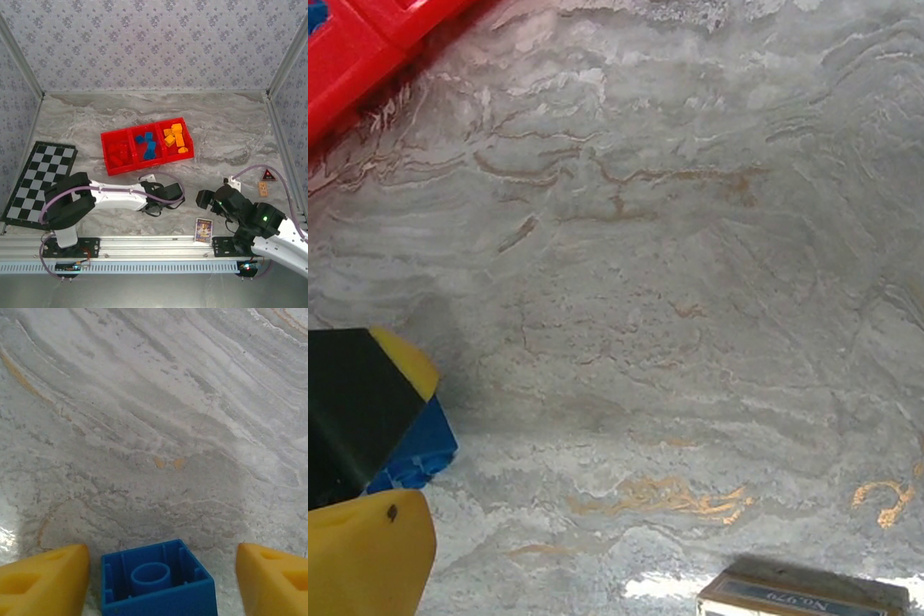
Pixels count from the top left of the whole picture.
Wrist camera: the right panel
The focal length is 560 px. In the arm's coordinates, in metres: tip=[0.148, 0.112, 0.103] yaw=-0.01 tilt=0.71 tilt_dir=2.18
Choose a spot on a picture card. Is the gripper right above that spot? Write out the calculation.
Picture card: pixel (804, 605)
Spot straight below the gripper: (836, 445)
Error right in the image ≈ -0.010 m
Error up in the image ≈ -0.046 m
Image right, in the arm's axes = (cos(yaw), sin(yaw)) = (cos(-0.01), sin(-0.01)) = (1.000, -0.010)
Image up, in the arm's axes = (-sin(yaw), cos(yaw)) = (0.010, 1.000)
Move = error right · image right + error up · image up = -0.010 · (1.000, -0.010) + (-0.046) · (0.010, 1.000) = (-0.010, -0.046) m
New position = tip + move = (0.148, 0.112) + (-0.010, -0.046) = (0.138, 0.066) m
Length of the move = √((-0.010)² + (-0.046)²) = 0.047 m
Lined up (within 0.02 m)? 0.047 ≥ 0.02, so no
